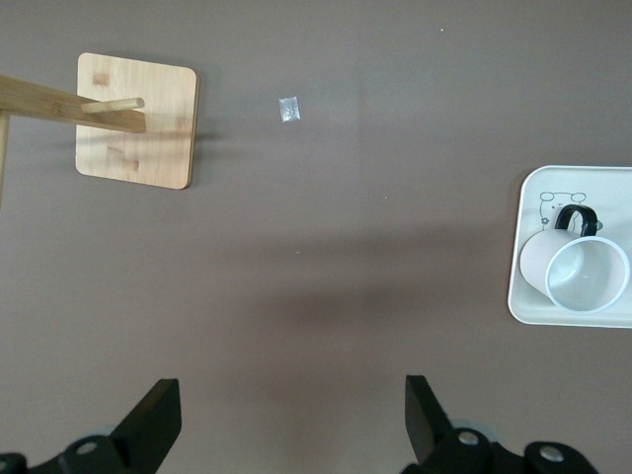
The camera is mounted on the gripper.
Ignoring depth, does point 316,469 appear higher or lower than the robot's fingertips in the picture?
In the picture, point 316,469 appears lower than the robot's fingertips.
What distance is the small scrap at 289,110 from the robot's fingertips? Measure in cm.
Looks like 41.8 cm.
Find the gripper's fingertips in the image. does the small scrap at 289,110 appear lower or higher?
The small scrap at 289,110 is higher in the image.
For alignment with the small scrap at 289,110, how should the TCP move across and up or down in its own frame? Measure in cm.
Shift 2.9 cm to the left and 20.5 cm up.
